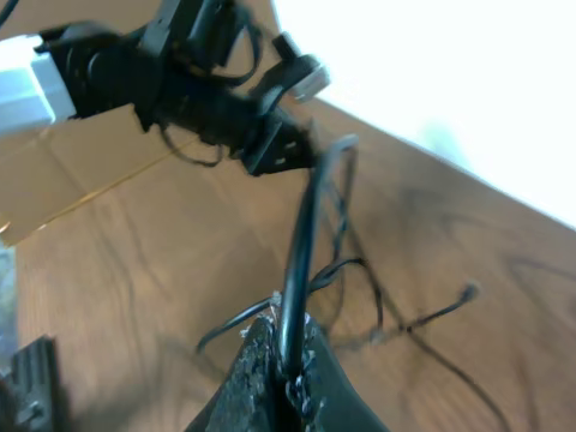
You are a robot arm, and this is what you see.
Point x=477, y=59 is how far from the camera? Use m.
0.536 m.
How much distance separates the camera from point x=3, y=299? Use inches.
37.5 in.
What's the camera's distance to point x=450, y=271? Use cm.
55.2 cm.
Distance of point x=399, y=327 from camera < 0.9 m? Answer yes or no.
Yes.
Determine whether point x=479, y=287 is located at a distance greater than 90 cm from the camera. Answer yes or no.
No.
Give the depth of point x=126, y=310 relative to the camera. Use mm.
657 mm.
